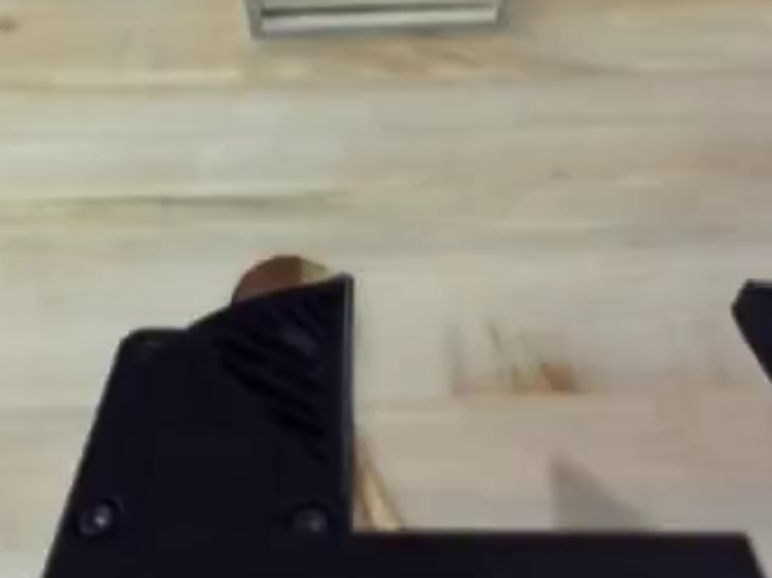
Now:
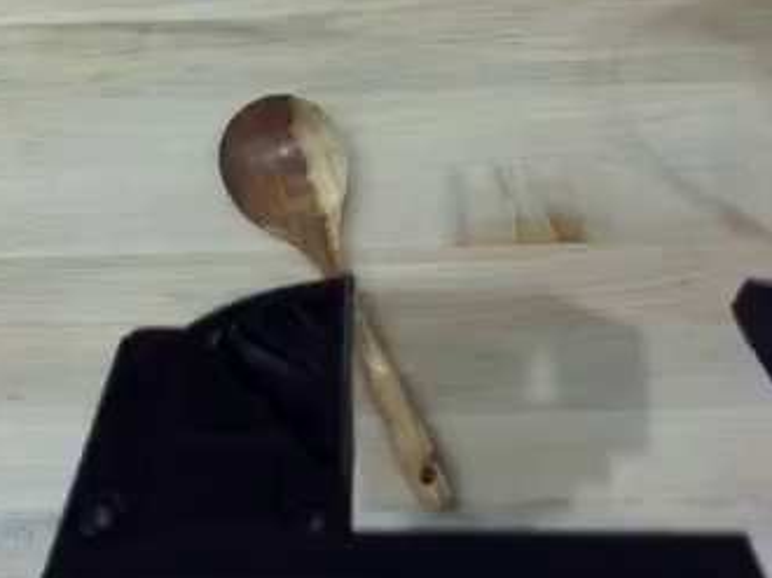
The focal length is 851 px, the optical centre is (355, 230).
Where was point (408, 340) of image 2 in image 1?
[404, 487]
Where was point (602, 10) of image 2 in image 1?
[578, 188]
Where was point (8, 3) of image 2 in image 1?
[47, 181]
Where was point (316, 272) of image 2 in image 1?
hidden
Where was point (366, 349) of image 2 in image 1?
[366, 496]
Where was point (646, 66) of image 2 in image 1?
[622, 235]
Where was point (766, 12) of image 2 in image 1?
[725, 190]
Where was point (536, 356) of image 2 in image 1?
[537, 506]
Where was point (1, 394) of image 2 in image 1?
out of view
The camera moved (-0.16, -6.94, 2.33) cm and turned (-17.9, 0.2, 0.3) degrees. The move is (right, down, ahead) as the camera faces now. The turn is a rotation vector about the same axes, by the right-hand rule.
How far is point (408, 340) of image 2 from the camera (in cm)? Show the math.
In image 1: (404, 487)
Lens distortion: small
Without the rotation = (404, 487) rotated by (17.9, -0.2, -0.3) degrees = (400, 213)
Disparity in y = 213 - 340 = -127 px
Pixels from centre = 213 - 230 = -17 px
Depth = (focal length * move down - pixels from centre * move ahead) / disparity = (851 * (-6.94) - (-17) * 2.33) / (-127) = (-5905.94 - (-39.61)) / (-127) = -5866.33 / (-127) = 46.2 cm
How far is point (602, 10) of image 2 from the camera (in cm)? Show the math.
In image 1: (578, 188)
Lens distortion: small
Without the rotation = (578, 188) rotated by (17.9, -0.2, -0.3) degrees = (589, -93)
Disparity in y = -93 - 10 = -103 px
Pixels from centre = -93 - 230 = -323 px
Depth = (focal length * move down - pixels from centre * move ahead) / disparity = (851 * (-6.94) - (-323) * 2.33) / (-103) = (-5905.94 - (-752.59)) / (-103) = -5153.35 / (-103) = 50.0 cm
